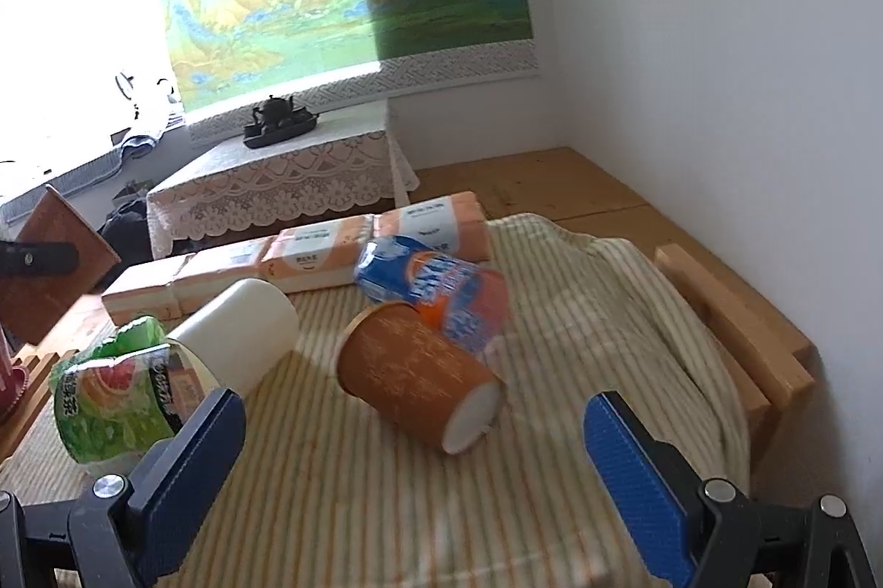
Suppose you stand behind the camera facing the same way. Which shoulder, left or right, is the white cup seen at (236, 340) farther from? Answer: right
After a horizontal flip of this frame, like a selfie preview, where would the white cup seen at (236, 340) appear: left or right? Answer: right
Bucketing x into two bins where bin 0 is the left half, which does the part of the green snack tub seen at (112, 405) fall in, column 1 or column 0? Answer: column 0
